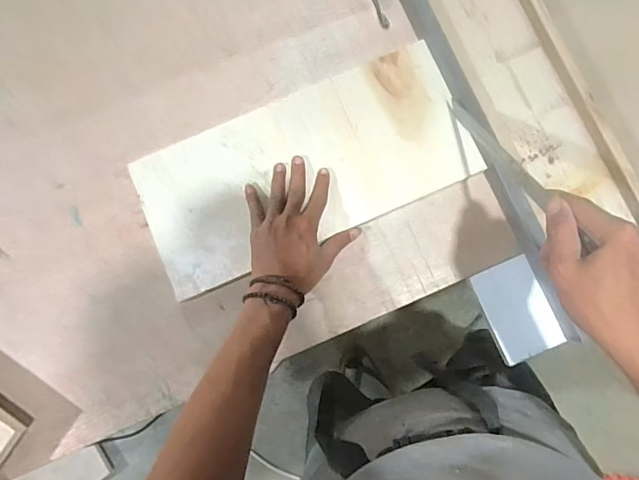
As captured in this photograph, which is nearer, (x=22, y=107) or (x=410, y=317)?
(x=22, y=107)

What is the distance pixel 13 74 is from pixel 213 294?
1.315 feet

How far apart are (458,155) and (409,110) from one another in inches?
3.48

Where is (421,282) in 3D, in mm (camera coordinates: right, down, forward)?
(133, 55, 578)

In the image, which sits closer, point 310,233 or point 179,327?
point 310,233

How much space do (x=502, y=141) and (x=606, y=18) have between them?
25.8cm

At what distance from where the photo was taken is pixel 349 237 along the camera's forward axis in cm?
57.2

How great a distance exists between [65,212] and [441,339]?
3.730 ft

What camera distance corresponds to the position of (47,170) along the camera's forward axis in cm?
63.0

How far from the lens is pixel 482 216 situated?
1.909 ft

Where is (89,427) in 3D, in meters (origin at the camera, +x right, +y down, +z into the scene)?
(-0.292, 0.239, 0.601)

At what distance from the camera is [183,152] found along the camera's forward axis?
60.4 cm

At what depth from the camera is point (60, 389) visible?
62.0cm

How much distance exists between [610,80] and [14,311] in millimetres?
864

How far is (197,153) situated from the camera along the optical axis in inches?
23.76

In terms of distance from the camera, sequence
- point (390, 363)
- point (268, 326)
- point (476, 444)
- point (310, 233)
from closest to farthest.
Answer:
point (476, 444), point (268, 326), point (310, 233), point (390, 363)

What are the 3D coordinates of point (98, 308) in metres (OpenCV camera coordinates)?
(-0.289, 0.090, 0.618)

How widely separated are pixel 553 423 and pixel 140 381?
1.641 feet

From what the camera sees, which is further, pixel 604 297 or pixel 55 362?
pixel 55 362

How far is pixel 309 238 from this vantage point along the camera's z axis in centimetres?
52.9

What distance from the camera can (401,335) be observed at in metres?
1.45

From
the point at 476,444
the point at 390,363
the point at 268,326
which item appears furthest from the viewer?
the point at 390,363

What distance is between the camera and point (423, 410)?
0.46 meters
